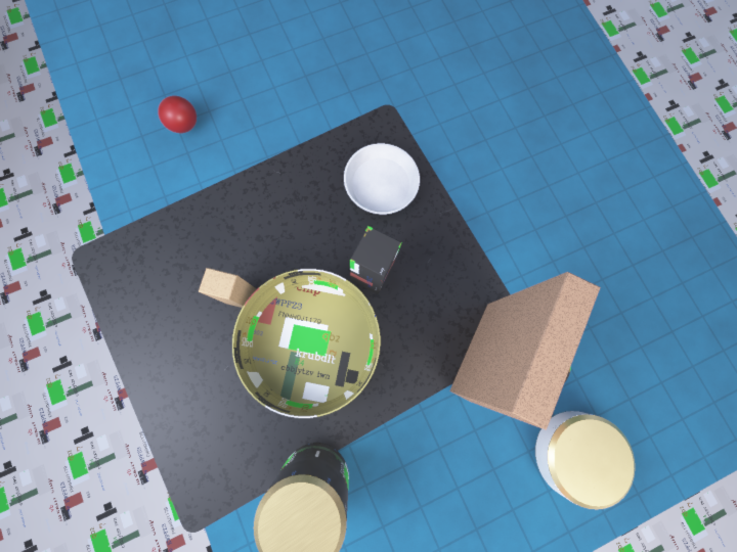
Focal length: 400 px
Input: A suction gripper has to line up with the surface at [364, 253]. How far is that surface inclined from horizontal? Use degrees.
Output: 0 degrees.
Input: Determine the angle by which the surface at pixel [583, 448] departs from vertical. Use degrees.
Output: 90 degrees.
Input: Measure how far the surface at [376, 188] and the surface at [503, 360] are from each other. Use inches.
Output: 9.5 inches.
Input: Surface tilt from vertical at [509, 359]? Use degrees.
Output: 0 degrees.
